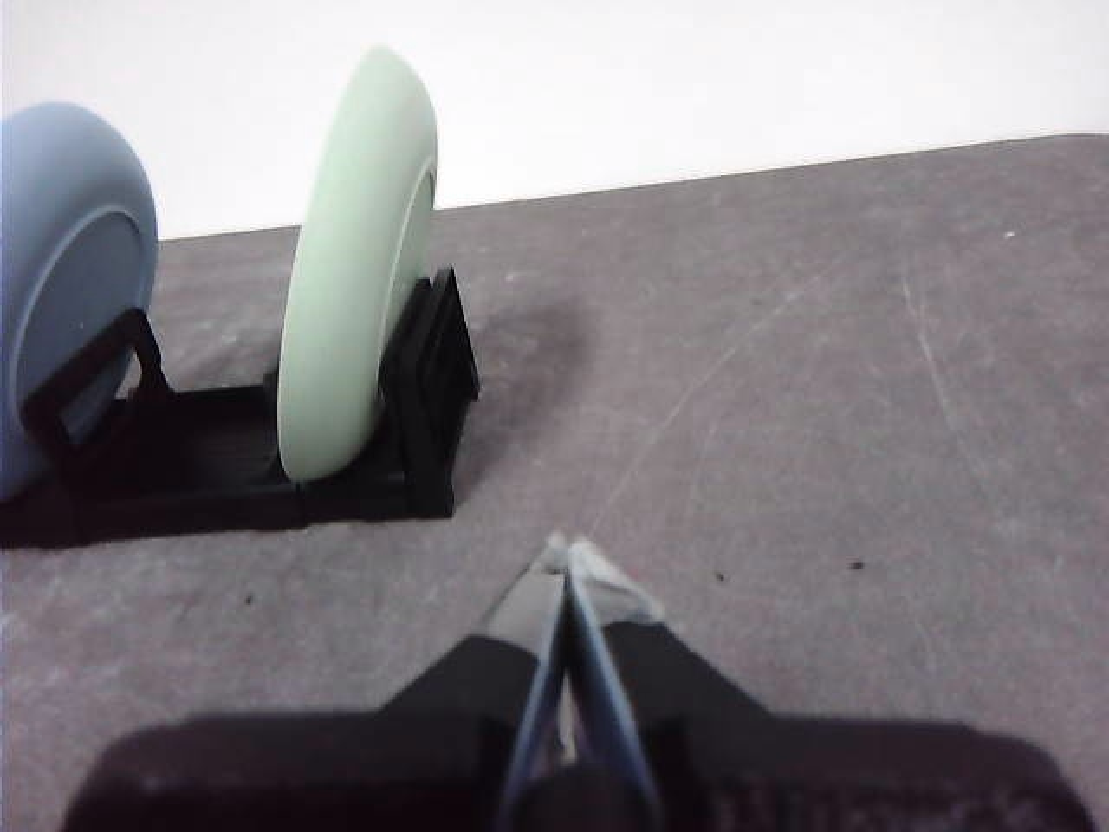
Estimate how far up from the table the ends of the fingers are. 137 millimetres
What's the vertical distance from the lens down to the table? 230 millimetres
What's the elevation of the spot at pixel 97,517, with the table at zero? 16 millimetres
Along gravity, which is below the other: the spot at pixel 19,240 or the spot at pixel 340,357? the spot at pixel 340,357
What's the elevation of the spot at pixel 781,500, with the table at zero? 0 millimetres
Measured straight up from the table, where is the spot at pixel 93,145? 169 millimetres
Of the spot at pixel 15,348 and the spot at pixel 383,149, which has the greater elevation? the spot at pixel 383,149
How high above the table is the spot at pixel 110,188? 149 millimetres
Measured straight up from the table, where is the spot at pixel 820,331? 0 millimetres
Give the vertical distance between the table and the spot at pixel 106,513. 17 millimetres
